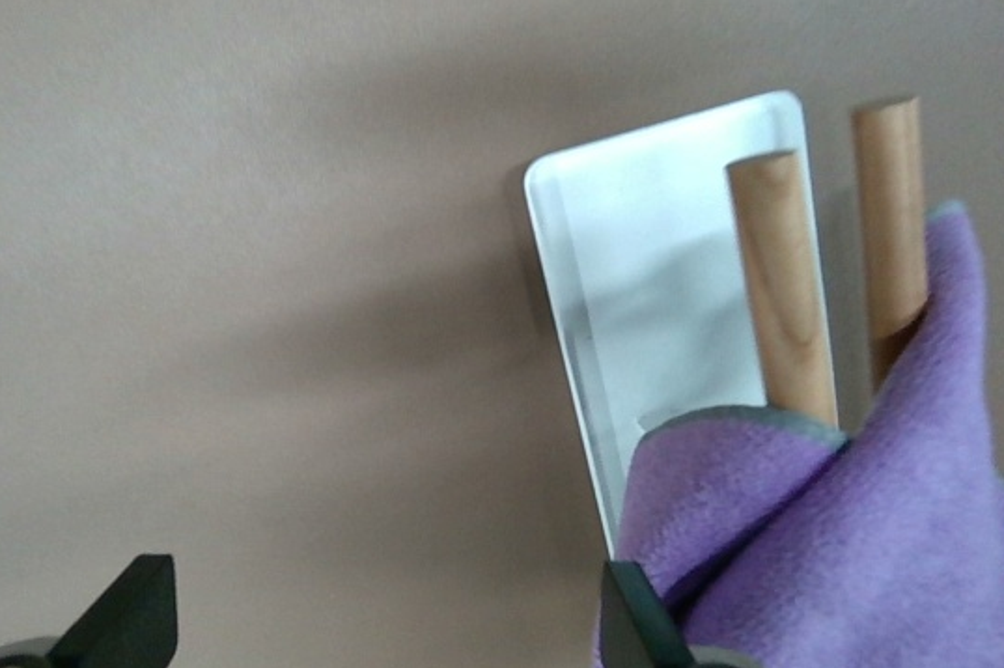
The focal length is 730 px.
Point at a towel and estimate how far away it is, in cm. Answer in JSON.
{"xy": [861, 562], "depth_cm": 15.4}
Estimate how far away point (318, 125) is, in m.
0.270
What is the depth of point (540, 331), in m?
0.296
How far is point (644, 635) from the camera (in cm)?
12.0
